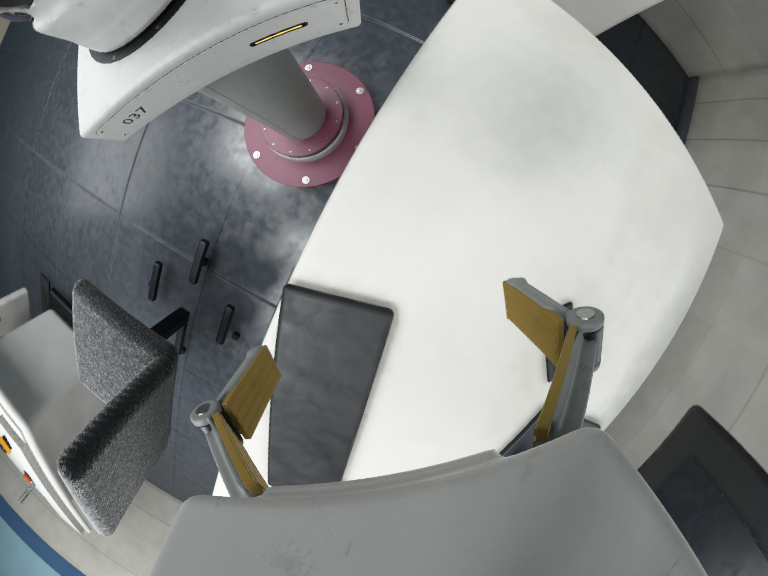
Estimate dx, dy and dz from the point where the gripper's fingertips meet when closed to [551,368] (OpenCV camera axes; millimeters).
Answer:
(258, 99, 229)

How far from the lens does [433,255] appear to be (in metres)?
0.349

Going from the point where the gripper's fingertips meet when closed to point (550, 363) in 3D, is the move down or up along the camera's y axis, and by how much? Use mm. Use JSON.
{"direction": "down", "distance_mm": 89}

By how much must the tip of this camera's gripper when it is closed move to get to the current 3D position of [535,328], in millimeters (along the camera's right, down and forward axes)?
(72, -6, -40)

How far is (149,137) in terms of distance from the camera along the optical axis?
907 mm

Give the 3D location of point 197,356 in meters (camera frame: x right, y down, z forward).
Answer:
(-0.918, 0.337, 1.242)

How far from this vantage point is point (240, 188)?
1011 millimetres

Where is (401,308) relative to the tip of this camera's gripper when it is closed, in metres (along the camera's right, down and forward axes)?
(0.021, 0.000, 0.199)

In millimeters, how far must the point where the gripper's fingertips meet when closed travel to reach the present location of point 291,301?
207

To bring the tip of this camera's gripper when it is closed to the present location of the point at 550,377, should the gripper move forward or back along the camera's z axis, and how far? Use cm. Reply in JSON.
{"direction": "forward", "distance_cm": 23.5}

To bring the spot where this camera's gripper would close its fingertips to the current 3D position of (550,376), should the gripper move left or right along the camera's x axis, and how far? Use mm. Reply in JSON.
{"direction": "right", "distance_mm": 261}

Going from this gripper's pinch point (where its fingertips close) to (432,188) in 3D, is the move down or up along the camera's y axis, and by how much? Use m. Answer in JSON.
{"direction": "up", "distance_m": 0.139}

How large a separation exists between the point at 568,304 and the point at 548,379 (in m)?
0.128

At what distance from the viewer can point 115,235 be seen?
103.4cm

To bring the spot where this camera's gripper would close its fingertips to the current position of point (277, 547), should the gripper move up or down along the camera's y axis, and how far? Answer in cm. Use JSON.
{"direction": "down", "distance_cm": 1.9}

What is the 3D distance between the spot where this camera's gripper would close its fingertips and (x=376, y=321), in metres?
0.185

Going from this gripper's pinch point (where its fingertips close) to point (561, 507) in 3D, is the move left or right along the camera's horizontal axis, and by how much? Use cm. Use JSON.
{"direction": "right", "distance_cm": 2.5}

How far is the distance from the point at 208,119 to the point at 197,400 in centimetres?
139.4

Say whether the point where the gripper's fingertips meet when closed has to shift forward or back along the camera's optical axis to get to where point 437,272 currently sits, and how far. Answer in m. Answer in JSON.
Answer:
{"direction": "forward", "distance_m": 0.185}
